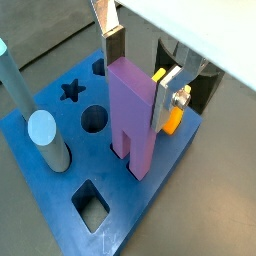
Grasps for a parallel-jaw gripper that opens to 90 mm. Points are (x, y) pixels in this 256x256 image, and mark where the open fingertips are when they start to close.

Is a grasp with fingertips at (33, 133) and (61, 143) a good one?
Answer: No

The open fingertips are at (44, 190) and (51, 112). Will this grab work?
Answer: Yes

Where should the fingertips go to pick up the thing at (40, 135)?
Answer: [[33, 163], [68, 130]]

